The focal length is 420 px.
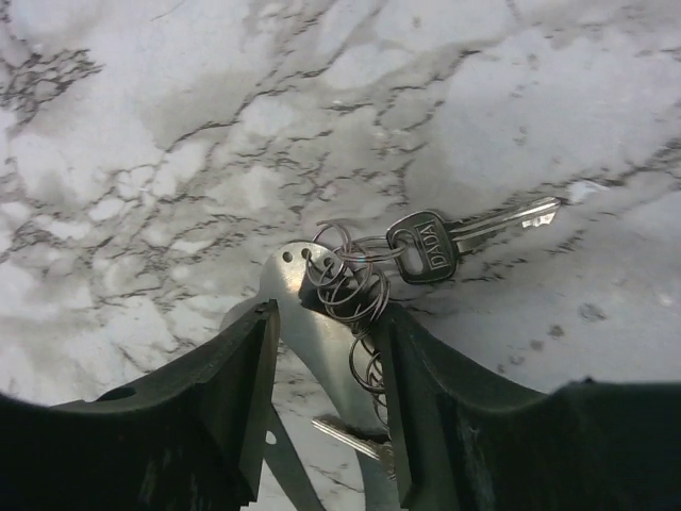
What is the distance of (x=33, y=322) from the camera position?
23.5cm

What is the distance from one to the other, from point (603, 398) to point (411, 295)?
0.116 meters

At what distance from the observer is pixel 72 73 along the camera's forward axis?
0.179 m

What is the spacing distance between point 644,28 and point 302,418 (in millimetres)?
176

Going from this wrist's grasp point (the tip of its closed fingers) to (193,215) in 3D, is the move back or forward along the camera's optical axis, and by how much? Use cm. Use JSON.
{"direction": "forward", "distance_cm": 2.5}

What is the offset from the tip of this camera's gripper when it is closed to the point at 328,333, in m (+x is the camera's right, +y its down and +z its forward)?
(0.000, 0.010, 0.015)

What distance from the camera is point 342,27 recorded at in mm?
133

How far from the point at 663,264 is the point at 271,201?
12.8 cm

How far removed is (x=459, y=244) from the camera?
137 mm

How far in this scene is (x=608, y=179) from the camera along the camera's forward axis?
0.117 metres

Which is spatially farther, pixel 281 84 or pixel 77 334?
pixel 77 334

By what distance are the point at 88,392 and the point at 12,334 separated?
2.51 inches

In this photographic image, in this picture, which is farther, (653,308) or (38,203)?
(38,203)

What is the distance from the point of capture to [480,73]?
122 mm

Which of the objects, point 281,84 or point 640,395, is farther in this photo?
point 281,84

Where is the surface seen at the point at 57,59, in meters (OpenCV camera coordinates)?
(-0.125, -0.087, 0.180)

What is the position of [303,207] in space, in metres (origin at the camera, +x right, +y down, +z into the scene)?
(-0.015, -0.019, 0.154)

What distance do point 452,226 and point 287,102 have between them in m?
0.072

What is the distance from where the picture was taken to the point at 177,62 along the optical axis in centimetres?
15.9

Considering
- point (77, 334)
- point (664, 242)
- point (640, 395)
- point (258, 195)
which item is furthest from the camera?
point (77, 334)

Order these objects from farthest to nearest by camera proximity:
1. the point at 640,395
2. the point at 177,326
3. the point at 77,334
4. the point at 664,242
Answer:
the point at 77,334 → the point at 177,326 → the point at 664,242 → the point at 640,395

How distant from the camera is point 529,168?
0.124 meters

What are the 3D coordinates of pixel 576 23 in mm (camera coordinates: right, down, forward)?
(63, -63, 111)

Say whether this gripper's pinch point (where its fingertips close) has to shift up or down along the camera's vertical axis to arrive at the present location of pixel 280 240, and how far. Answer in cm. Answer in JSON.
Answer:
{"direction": "up", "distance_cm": 2.7}

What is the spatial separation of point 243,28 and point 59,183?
4.87 inches

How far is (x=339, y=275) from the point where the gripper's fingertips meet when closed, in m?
0.015

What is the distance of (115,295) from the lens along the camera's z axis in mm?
204
